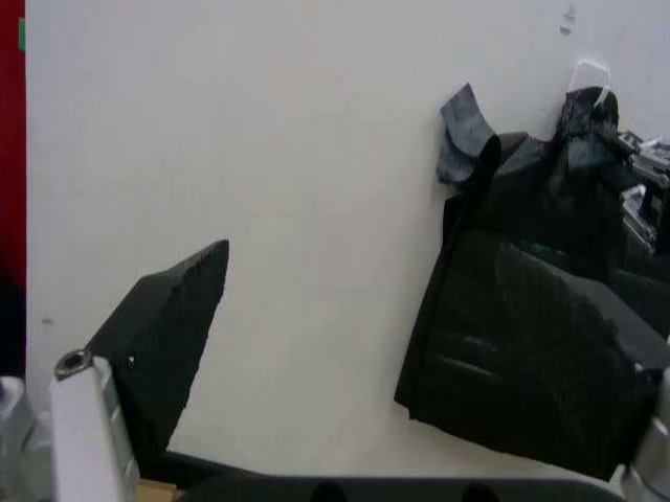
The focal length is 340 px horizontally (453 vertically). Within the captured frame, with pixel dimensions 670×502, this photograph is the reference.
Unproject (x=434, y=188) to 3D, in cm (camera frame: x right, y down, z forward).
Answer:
(14.7, -7.3, 49.4)

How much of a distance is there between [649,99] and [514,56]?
7.86 inches

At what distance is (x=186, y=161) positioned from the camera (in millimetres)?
479

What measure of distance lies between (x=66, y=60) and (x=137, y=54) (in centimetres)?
9.6

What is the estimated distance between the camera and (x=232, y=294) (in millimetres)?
518

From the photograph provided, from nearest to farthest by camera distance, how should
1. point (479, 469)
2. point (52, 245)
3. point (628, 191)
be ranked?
point (628, 191)
point (52, 245)
point (479, 469)

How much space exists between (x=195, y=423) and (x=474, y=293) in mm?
466

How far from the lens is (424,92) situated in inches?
18.52

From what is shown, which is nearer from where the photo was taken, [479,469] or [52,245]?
[52,245]

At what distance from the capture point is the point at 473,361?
0.491 meters

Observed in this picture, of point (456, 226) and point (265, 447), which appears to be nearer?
point (456, 226)

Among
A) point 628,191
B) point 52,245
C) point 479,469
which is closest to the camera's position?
point 628,191

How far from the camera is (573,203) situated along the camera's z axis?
0.438 meters

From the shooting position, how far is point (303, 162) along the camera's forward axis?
0.484 meters

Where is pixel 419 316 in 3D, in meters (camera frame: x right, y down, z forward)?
(0.124, 0.067, 0.495)

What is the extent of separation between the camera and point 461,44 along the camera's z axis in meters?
0.460

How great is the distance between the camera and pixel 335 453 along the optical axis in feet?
1.887

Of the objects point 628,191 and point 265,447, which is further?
point 265,447

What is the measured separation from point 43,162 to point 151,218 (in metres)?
0.156

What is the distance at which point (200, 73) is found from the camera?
45.8 cm

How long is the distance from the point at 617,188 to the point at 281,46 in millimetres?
456

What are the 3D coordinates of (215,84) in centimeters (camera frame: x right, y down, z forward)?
(-16.3, -17.6, 46.1)

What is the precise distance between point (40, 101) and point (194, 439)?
437mm
